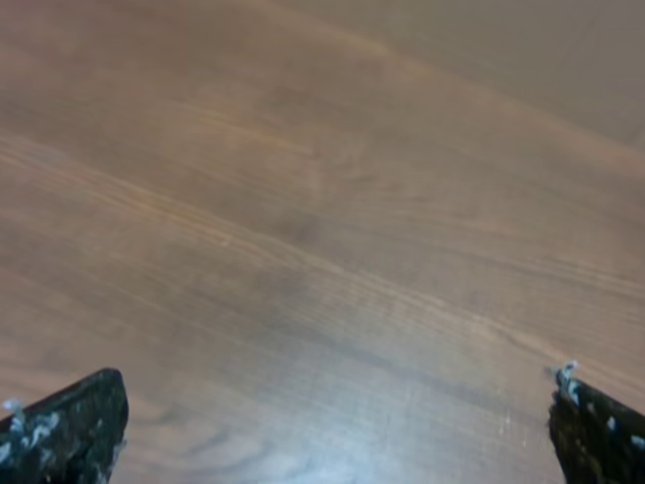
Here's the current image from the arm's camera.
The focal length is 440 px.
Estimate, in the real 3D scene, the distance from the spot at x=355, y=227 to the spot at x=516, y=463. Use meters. 0.235 m
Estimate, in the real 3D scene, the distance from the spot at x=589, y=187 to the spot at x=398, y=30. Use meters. 0.328 m
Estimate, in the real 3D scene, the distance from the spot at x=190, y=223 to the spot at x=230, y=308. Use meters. 0.088 m
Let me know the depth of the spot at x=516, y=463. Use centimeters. 32.0 cm
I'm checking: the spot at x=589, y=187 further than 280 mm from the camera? Yes
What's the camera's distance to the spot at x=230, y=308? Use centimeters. 34.7 cm
